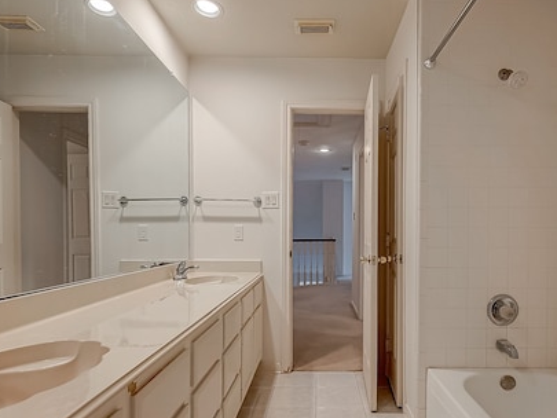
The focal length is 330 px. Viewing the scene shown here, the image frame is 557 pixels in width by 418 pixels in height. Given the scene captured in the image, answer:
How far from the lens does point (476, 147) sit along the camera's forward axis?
163 cm

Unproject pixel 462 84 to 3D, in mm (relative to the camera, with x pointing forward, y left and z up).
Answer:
(1662, -964, 637)

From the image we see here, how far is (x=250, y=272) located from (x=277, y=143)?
1001 millimetres

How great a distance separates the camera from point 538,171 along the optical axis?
1.58m

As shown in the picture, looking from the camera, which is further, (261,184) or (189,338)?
(261,184)

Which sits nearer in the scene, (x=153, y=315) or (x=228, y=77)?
(x=153, y=315)

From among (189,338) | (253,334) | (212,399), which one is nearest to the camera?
(189,338)

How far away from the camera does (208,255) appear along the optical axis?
260cm

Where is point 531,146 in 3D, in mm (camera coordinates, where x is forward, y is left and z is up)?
(1594, -1323, 324)

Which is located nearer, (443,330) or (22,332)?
(22,332)

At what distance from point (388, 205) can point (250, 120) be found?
1226 millimetres

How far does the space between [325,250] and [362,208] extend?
273cm

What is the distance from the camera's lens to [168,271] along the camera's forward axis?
2.29m

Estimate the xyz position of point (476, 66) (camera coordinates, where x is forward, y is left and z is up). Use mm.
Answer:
(1666, -1038, 732)

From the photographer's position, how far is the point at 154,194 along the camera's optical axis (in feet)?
7.28

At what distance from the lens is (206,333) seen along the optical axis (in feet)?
4.15

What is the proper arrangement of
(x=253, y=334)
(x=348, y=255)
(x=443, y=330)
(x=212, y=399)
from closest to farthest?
(x=212, y=399)
(x=443, y=330)
(x=253, y=334)
(x=348, y=255)

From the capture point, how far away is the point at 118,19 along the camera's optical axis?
1.83 meters

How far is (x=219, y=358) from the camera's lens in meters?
1.40

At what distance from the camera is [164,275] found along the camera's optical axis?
7.37 feet

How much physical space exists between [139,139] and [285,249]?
119 cm

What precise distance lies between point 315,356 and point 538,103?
239 cm

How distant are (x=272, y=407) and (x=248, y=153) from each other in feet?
5.84
